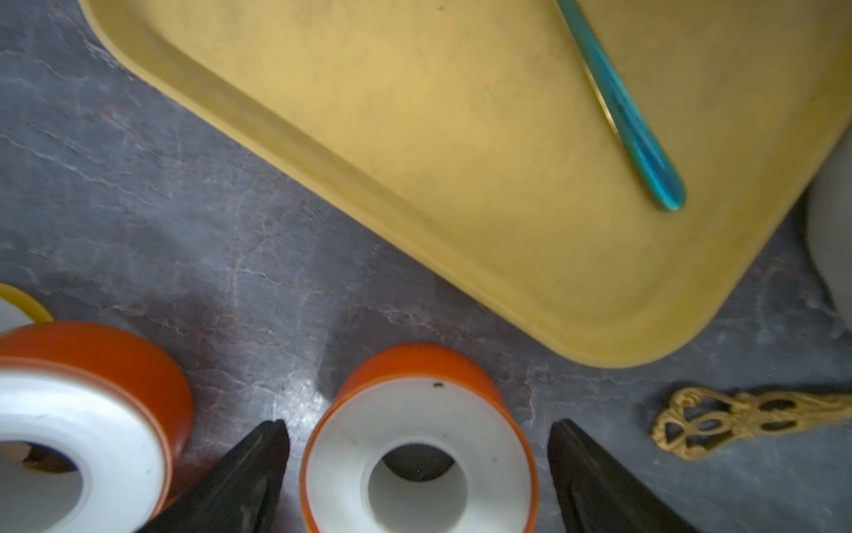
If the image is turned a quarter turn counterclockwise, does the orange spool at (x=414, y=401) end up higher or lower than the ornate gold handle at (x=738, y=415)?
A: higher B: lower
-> B: lower
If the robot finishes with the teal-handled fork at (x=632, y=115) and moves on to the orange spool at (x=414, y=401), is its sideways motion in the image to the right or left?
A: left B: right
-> A: left
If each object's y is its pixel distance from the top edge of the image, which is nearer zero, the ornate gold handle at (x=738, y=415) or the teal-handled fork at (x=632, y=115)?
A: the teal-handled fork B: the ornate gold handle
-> A: the teal-handled fork
